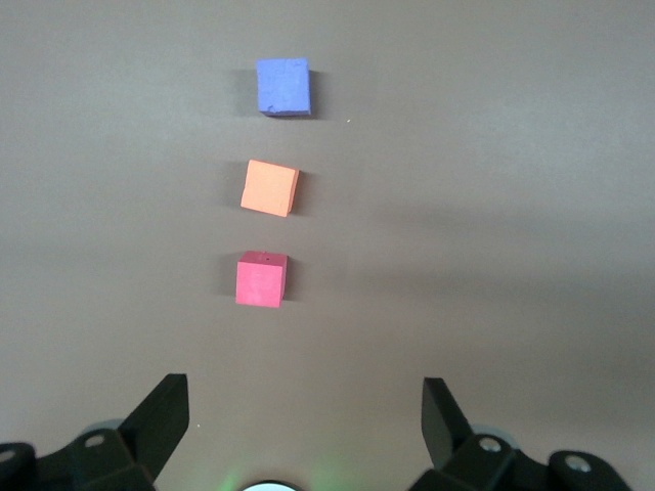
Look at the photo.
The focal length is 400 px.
**To point my fingers straight at the orange block at 269,189, up or down in my image?**
up

**What's the sideways correction so the jaws line up with the orange block at 269,189? In cm, please. Number only. Positive means left.**
6.7

**How far forward of the tool tip is the orange block at 269,189, along the tool axis? In cm, please. Number only.**
34.2

